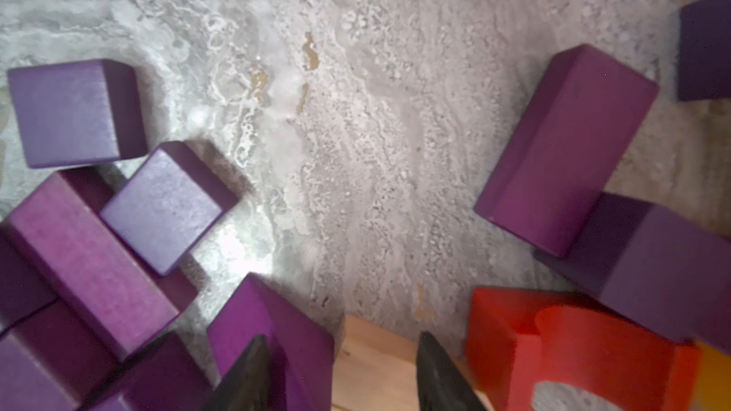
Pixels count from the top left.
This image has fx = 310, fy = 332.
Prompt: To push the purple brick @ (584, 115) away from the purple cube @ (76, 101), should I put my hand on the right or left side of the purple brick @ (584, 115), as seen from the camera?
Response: left

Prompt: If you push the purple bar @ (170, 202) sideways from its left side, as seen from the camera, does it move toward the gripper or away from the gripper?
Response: toward the gripper

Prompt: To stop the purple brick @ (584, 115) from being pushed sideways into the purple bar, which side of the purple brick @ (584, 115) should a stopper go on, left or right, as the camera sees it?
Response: left

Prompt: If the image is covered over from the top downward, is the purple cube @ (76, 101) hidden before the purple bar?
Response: yes

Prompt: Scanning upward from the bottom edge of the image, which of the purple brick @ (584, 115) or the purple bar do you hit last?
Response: the purple brick

